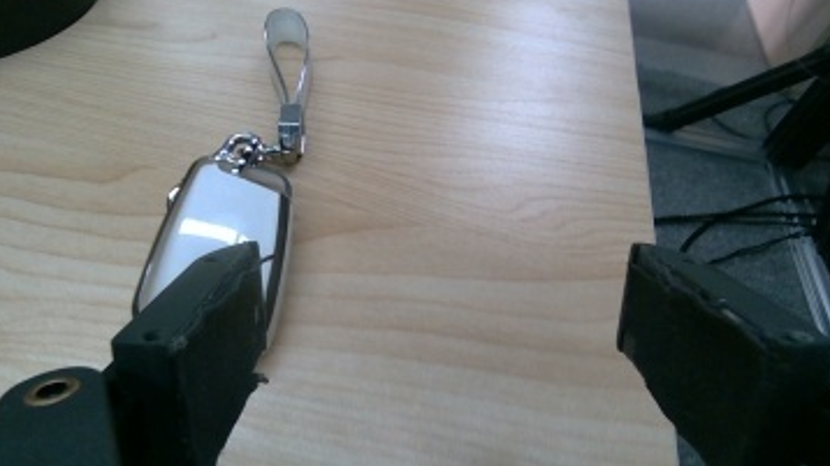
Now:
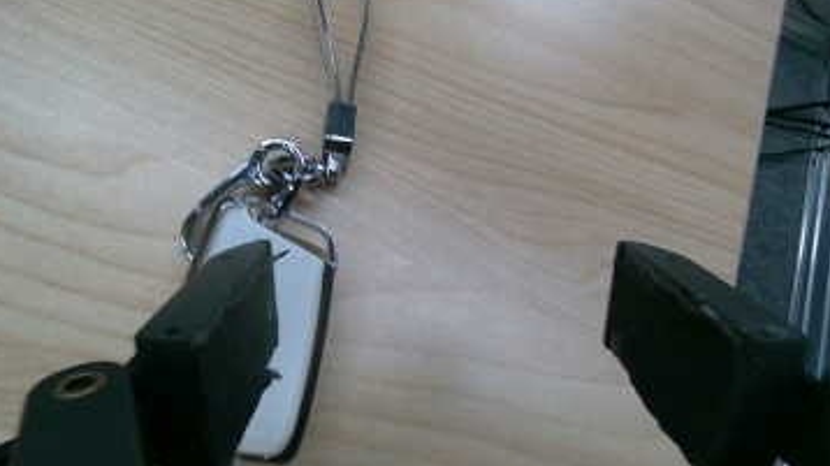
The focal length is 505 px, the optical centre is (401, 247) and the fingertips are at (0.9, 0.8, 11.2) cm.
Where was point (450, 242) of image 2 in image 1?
[394, 196]
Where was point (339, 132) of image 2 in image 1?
[289, 120]
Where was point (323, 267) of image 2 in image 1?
[279, 199]
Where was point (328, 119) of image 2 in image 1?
[280, 115]
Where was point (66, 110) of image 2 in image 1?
[82, 147]
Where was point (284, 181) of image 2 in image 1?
[248, 157]
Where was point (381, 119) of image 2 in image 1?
[326, 128]
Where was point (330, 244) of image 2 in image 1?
[287, 184]
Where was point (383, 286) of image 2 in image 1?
[339, 229]
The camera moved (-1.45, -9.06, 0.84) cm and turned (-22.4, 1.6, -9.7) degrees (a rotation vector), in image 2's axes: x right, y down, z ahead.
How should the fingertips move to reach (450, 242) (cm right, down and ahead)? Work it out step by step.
In image 1: (394, 196)
Lens distortion: small
Without the rotation = (394, 196) rotated by (22.4, -1.6, 9.7) degrees = (406, -24)
Disparity in y = -24 - 242 = -266 px
Pixels from centre = -24 - 247 = -271 px
Depth = (focal length × move down - pixels from centre × move ahead) / disparity = (505 × (-9.06) - (-271) × 0.84) / (-266) = (-4575.3 - (-227.64)) / (-266) = -4347.66 / (-266) = 16.3 cm
Right of the camera = (x - centre x) × depth / focal length = (450 - 401) × 16.3 / 505 = 1.6 cm
Down from the camera = (y - centre y) × depth / focal length = (242 - 247) × 16.3 / 505 = -0.2 cm
From the fingertips = (right, down, depth) - fingertips = (1.6, -0.2, 16.3) - (0.9, 0.8, 11.2) = (0.7, -1.0, 5.1) cm
Between the fingers? no
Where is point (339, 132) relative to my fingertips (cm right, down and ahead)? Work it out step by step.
In image 1: (289, 120)
Lens distortion: small
Without the rotation = (289, 120) rotated by (22.4, -1.6, 9.7) degrees = (296, -152)
Disparity in y = -152 - 132 = -284 px
Pixels from centre = -152 - 247 = -399 px
Depth = (focal length × move down - pixels from centre × move ahead) / disparity = (505 × (-9.06) - (-399) × 0.84) / (-284) = (-4575.3 - (-335.16)) / (-284) = -4240.14 / (-284) = 14.9 cm
Right of the camera = (x - centre x) × depth / focal length = (339 - 401) × 14.9 / 505 = -1.8 cm
Down from the camera = (y - centre y) × depth / focal length = (132 - 247) × 14.9 / 505 = -3.4 cm
From the fingertips = (right, down, depth) - fingertips = (-1.8, -3.4, 14.9) - (0.9, 0.8, 11.2) = (-2.7, -4.2, 3.7) cm
Between the fingers? no
